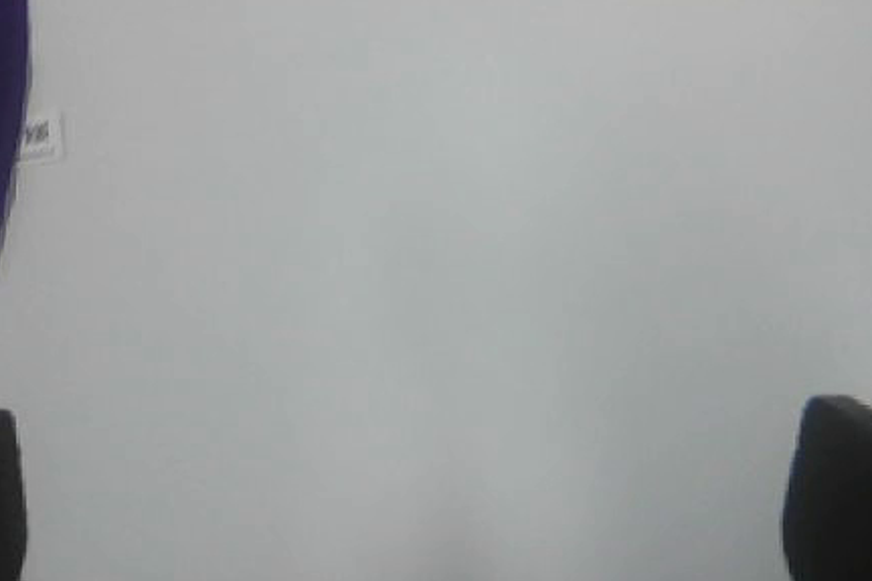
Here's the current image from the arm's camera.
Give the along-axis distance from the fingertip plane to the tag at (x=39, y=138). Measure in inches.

12.3 inches.

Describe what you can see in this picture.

A mostly empty pale grey surface fills the view, with the dark tips of a gripper at the lower left and right edges and part of a purple object with a small white tag at the upper left.

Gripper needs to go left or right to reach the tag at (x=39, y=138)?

Left.

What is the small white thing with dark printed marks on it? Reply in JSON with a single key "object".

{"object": "tag"}

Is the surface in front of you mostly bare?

Yes, most of the surface in view is empty.

